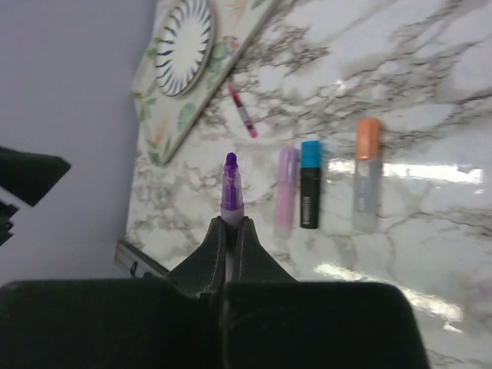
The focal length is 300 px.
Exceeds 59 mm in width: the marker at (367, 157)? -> No
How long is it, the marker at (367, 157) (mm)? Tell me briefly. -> Lengthwise, the marker at (367, 157) comes in at around 118 mm.
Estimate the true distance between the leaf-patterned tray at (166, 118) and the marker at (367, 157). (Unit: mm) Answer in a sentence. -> The segment joining the leaf-patterned tray at (166, 118) and the marker at (367, 157) has a length of 479 mm.
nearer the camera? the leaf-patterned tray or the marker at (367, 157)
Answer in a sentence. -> When the leaf-patterned tray and the marker at (367, 157) are compared by distance to the camera, the closer is the marker.
